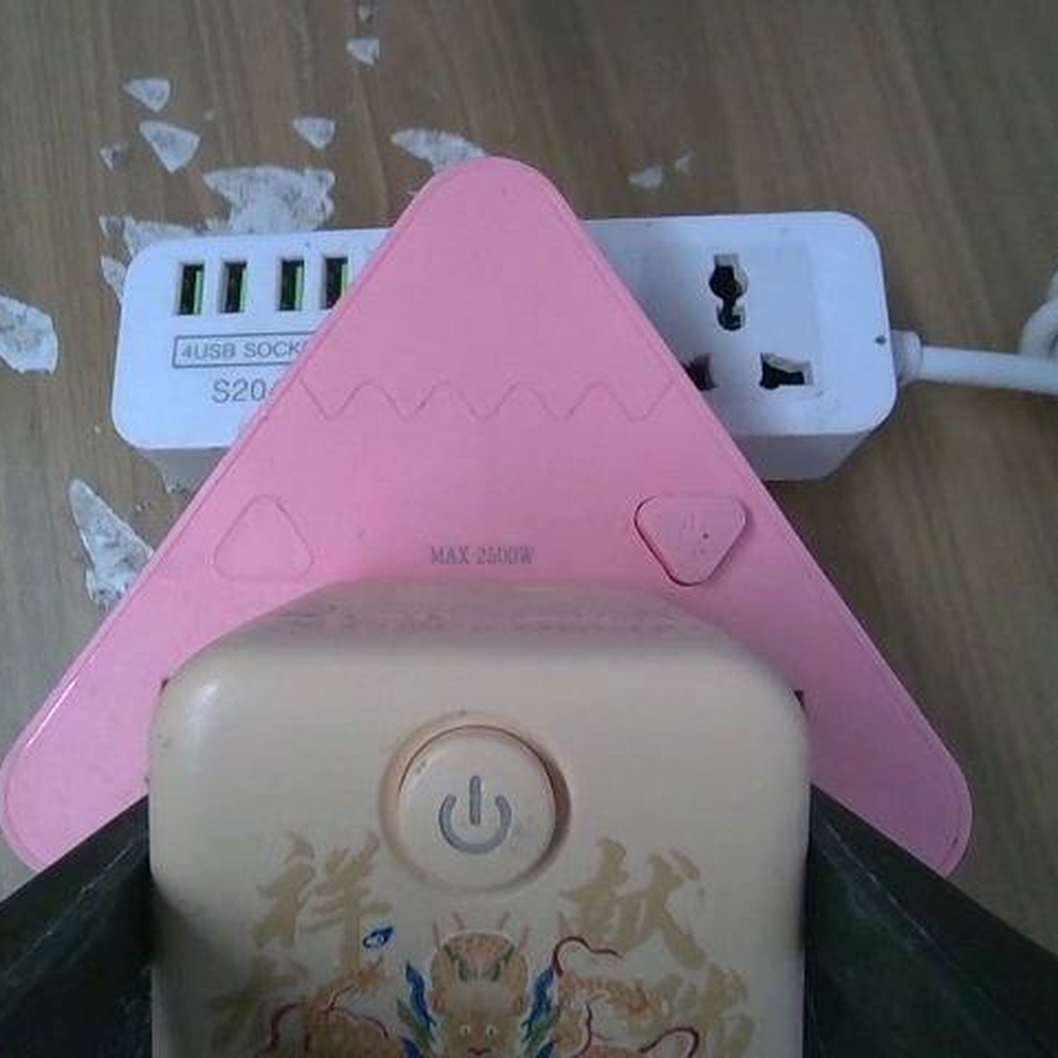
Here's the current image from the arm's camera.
[request] Sweeping your gaze down the frame from its upper edge, which would you notice first, the button at column 474, row 814 or the pink triangular socket block at column 490, row 408? Format: JSON
[reply] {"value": "the pink triangular socket block"}
[request] Does reaching the pink triangular socket block at column 490, row 408 with the camera take a longer move than reaching the button at column 474, row 814? Format: JSON
[reply] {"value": "yes"}
[request] Would the pink triangular socket block at column 490, row 408 lead if the pink triangular socket block at column 490, row 408 and the button at column 474, row 814 got reeled in toward the camera together? Format: JSON
[reply] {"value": "no"}
